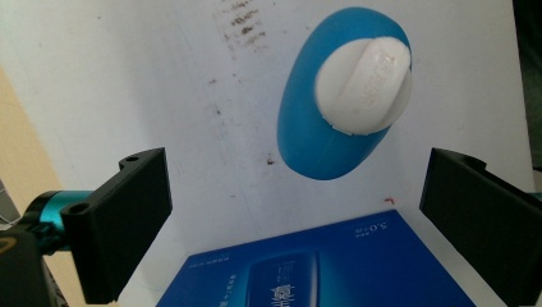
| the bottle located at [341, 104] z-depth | 9.5 centimeters |
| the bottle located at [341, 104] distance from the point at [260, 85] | 20.5 centimeters |
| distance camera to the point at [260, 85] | 29.0 centimeters |
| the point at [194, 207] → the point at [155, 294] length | 13.7 centimeters |
